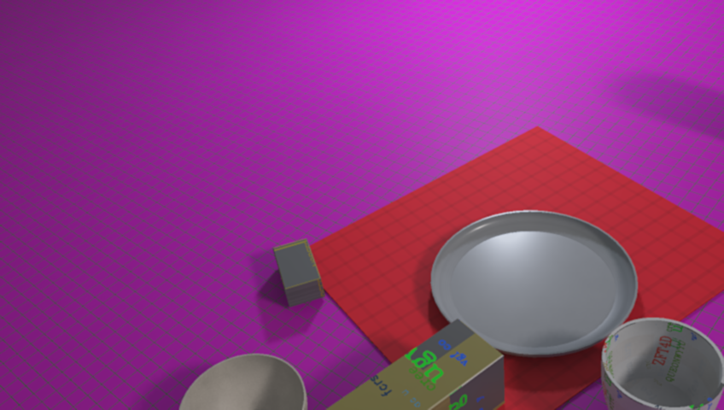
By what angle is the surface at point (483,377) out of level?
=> Around 90 degrees
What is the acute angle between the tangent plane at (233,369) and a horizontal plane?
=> Around 80 degrees
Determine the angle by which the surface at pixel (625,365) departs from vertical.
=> Around 13 degrees
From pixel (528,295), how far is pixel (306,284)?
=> Around 179 mm
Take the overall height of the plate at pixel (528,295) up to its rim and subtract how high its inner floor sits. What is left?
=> Around 11 mm
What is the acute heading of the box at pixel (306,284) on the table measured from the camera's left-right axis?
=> Around 74 degrees
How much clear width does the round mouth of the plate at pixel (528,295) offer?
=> Around 157 mm
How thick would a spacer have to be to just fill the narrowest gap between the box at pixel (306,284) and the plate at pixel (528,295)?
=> Around 89 mm
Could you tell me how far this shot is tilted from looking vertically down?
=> Around 51 degrees
